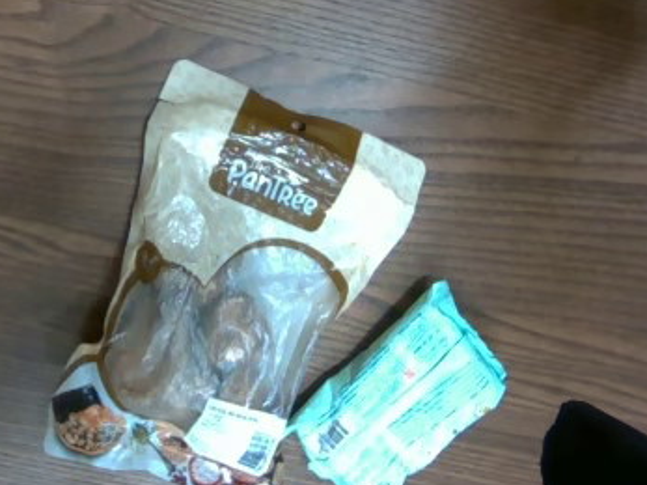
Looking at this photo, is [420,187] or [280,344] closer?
[280,344]

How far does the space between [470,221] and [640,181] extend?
0.364 feet

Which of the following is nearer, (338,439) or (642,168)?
(338,439)

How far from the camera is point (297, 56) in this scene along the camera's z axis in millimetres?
344

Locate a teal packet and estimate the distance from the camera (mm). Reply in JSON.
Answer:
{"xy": [399, 398], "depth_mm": 358}

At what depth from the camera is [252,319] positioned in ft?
1.09

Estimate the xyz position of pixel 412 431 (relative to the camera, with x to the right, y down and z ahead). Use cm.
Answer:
(4.9, 10.9, 36.5)

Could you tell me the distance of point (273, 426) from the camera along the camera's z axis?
33.5cm

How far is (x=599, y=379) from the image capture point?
42.0cm

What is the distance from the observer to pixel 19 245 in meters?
0.32

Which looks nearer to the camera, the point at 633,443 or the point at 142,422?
the point at 633,443

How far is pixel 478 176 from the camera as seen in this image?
38.1cm

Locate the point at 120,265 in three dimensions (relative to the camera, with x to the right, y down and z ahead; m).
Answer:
(-0.117, 0.014, 0.335)

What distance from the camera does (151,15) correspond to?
32.1 cm

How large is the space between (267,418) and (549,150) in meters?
0.23

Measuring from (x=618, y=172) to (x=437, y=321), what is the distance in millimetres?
154

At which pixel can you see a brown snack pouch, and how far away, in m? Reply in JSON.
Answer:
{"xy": [245, 288], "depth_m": 0.331}

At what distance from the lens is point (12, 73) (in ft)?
1.01

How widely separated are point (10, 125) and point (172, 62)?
0.10 metres
